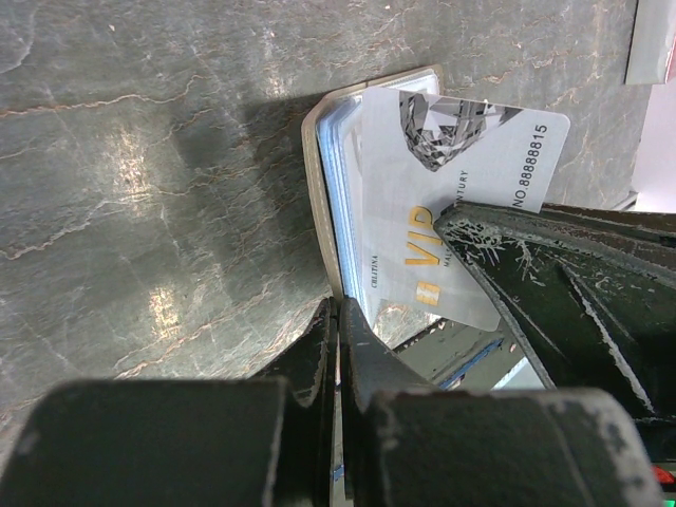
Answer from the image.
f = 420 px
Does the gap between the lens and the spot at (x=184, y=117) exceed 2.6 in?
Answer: yes
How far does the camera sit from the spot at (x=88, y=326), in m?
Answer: 0.140 m
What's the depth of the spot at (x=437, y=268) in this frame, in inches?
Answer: 5.7 in
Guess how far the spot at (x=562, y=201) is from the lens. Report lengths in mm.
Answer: 432 mm
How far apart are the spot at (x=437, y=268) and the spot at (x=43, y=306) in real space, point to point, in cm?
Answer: 12.9 cm
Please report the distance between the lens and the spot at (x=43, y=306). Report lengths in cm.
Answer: 12.9 cm
